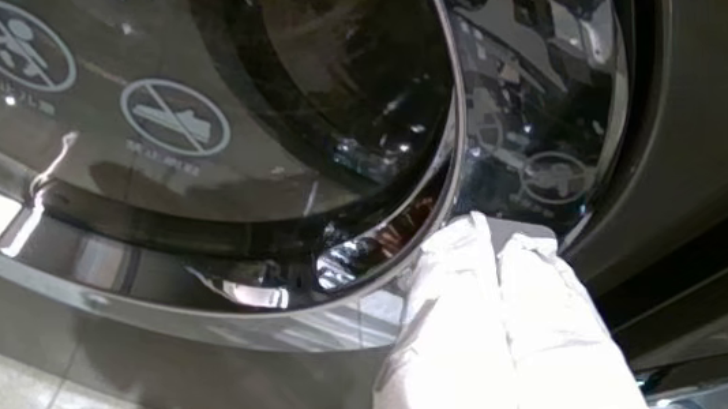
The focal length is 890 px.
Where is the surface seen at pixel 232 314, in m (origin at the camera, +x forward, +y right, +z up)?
(0.544, -0.079, -0.067)

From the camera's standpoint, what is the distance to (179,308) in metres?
0.557

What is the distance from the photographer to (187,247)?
0.558 meters

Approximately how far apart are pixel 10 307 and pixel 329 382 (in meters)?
0.302

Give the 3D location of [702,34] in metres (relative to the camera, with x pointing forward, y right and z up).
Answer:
(0.316, 0.120, 0.060)

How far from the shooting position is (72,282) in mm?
573

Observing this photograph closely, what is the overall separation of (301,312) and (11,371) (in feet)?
1.739

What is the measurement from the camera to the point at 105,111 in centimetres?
47.3

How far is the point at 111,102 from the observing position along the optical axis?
1.527 feet

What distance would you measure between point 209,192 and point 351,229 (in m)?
0.083

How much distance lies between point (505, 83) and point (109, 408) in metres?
0.713

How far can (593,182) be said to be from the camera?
0.387 metres

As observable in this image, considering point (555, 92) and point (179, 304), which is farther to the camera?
point (179, 304)

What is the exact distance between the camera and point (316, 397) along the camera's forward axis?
738mm

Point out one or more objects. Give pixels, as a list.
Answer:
- closed glass door [85,44]

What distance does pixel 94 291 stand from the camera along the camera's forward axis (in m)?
0.574

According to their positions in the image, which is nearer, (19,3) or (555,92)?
(555,92)
